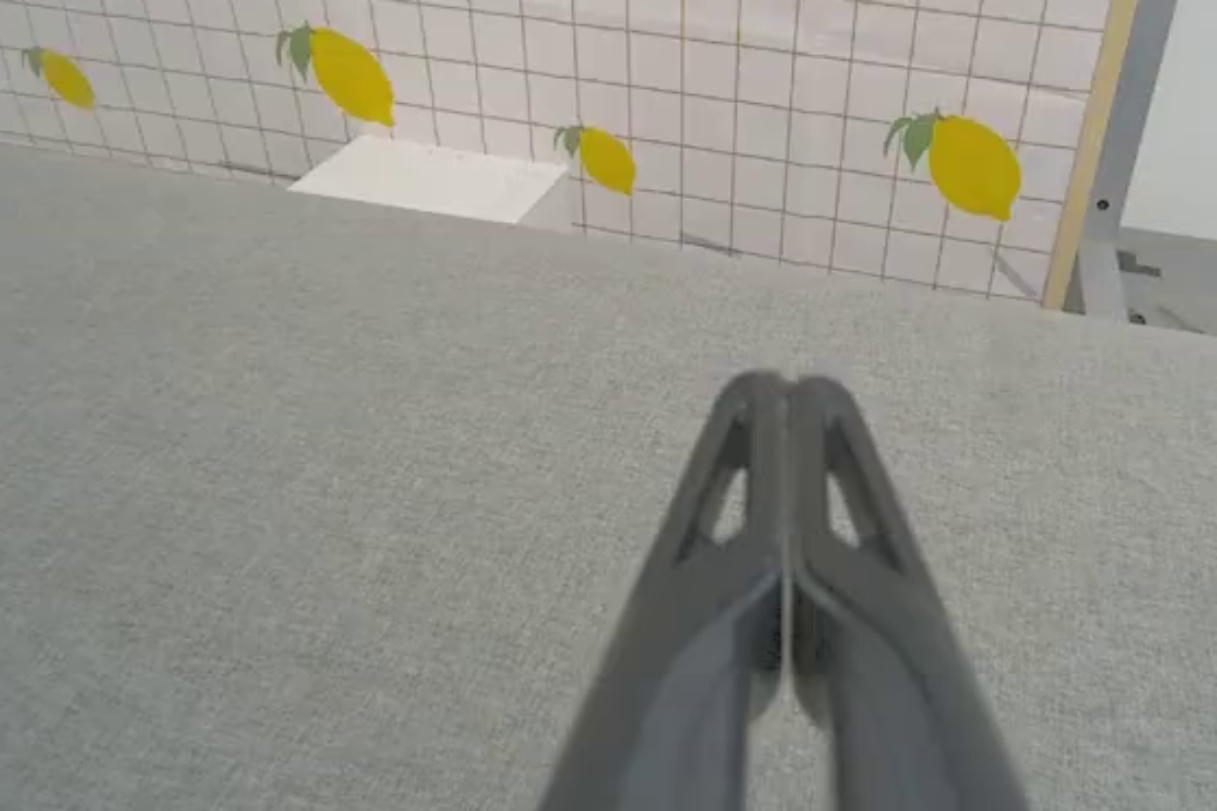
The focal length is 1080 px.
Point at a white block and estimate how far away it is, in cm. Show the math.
Pixel: (517, 184)
Opposite edges: (320, 162), (571, 199)
Span in the image = √((571 − 320)² + (199 − 162)²) = 254 px
Actual span ≈ 24.3 cm
Distance from the camera = focal length × actual span ÷ span in the image = 1080 × 24.3 ÷ 254 = 103.3 cm
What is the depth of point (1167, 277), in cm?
113.7
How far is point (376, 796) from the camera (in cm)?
23.6
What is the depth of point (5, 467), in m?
0.317
